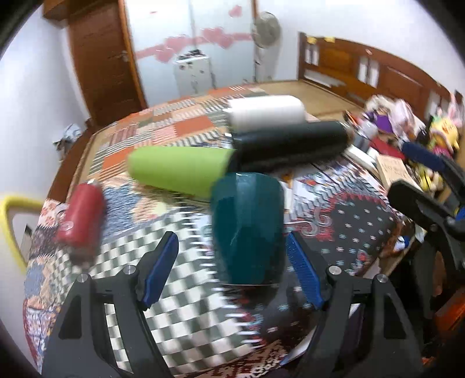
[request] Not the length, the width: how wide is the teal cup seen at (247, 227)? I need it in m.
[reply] The teal cup seen at (247, 227): about 0.054 meters.
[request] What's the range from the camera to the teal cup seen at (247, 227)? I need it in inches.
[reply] Close to 4.6 inches.
